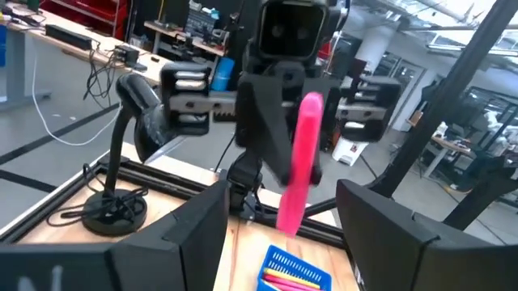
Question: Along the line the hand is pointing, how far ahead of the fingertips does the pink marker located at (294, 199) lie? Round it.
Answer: Roughly 1 inch.

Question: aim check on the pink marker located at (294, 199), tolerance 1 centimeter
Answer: No.

